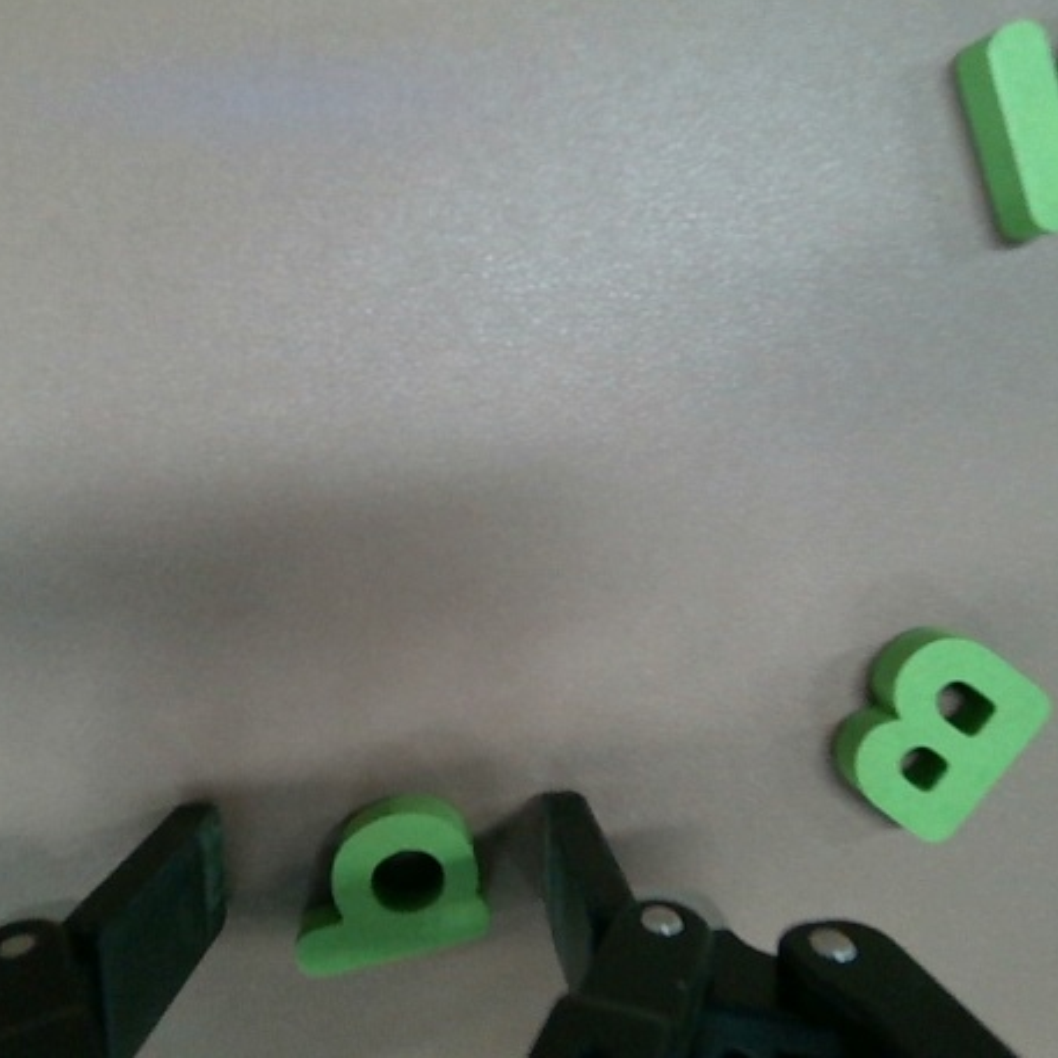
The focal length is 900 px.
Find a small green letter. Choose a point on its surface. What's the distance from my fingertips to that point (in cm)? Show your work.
Where the fingertips would meet: at (381, 832), depth ~ 16.4 cm
Small green letter: at (954, 715), depth ~ 14.8 cm
Ahead = object depth - fingertip depth = 14.8 - 16.4 = -1.6 cm
Right of the fingertips ~ 9.6 cm
Down from the fingertips ~ -2.5 cm
Distance = sqrt(ahead**2 + right**2 + down**2) = sqrt((-1.6)**2 + 9.6**2 + (-2.5)**2) = 10.0 cm
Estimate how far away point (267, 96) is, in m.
0.14
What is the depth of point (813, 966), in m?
0.10
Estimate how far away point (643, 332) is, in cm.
14.1
